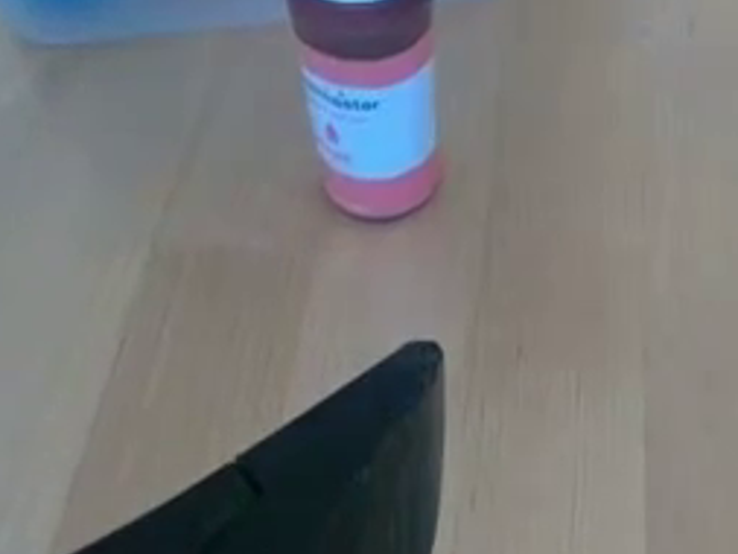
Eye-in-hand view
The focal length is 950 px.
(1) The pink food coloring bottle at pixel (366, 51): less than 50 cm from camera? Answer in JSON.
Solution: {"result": true}
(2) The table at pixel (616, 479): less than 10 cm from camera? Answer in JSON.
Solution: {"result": false}
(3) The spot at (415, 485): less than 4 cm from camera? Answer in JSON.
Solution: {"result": false}
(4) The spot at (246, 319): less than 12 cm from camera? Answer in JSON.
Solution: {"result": false}
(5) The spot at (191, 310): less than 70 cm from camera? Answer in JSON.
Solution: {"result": true}
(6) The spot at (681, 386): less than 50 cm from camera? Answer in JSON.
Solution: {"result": true}
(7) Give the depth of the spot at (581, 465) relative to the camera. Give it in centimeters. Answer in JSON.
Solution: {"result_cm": 23.7}
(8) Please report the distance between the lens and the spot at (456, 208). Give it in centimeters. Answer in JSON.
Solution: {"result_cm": 28.4}
